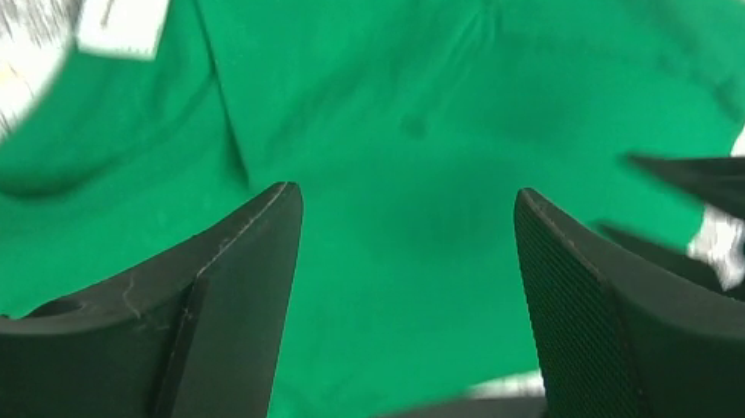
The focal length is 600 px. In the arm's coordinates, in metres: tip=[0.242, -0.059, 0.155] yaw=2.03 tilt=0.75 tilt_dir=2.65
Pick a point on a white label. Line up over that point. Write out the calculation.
White label: pixel (125, 2)
Going straight down, the gripper lands at: (203, 46)
Offset right in the image ≈ -0.026 m
Offset up in the image ≈ 0.024 m
Image right, in the arm's axes = (cos(yaw), sin(yaw)) = (cos(2.03), sin(2.03)) = (-0.443, 0.896)
Image up, in the arm's axes = (-sin(yaw), cos(yaw)) = (-0.896, -0.443)
Move = offset right × image right + offset up × image up = -0.026 × (-0.443, 0.896) + 0.024 × (-0.896, -0.443) = (-0.010, -0.034) m
New position = tip + move = (0.242, -0.059) + (-0.010, -0.034) = (0.232, -0.093) m
Distance to move = √((-0.010)² + (-0.034)²) = 0.035 m
Lined up already (within 0.02 m)? 0.035 ≥ 0.02, so no
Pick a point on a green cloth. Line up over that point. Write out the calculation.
Green cloth: pixel (411, 35)
Going straight down, the gripper lands at: (203, 46)
Offset right in the image ≈ 0.108 m
Offset up in the image ≈ -0.016 m
Image right, in the arm's axes = (cos(yaw), sin(yaw)) = (cos(2.03), sin(2.03)) = (-0.443, 0.896)
Image up, in the arm's axes = (-sin(yaw), cos(yaw)) = (-0.896, -0.443)
Move = offset right × image right + offset up × image up = 0.108 × (-0.443, 0.896) + (-0.016) × (-0.896, -0.443) = (-0.034, 0.104) m
New position = tip + move = (0.242, -0.059) + (-0.034, 0.104) = (0.208, 0.045) m
Distance to move = √((-0.034)² + 0.104²) = 0.109 m
Lined up already (within 0.02 m)? 0.109 ≥ 0.02, so no
